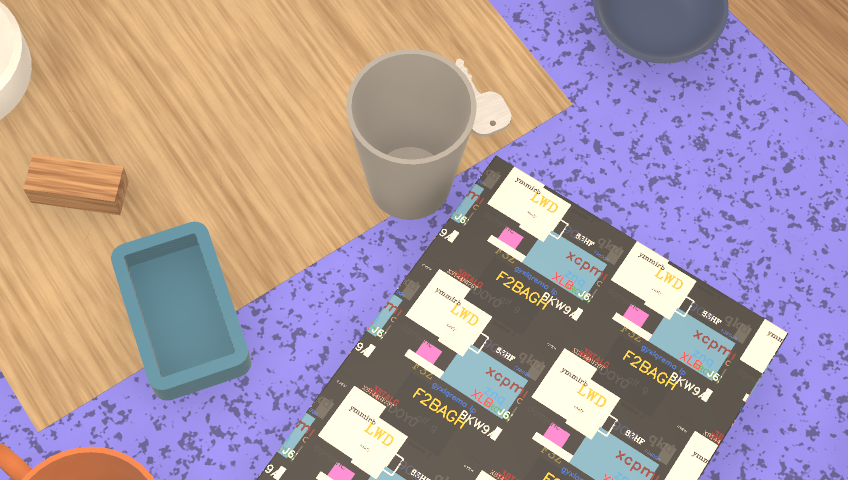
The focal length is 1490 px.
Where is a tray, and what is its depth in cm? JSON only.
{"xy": [180, 311], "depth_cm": 88.5}
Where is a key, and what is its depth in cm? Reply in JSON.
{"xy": [487, 109], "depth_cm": 94.2}
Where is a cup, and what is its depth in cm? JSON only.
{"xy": [410, 125], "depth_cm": 90.9}
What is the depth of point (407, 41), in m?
0.96
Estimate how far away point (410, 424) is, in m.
0.81
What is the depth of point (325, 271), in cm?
90.1
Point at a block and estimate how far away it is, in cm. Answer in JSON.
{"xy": [76, 184], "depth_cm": 89.8}
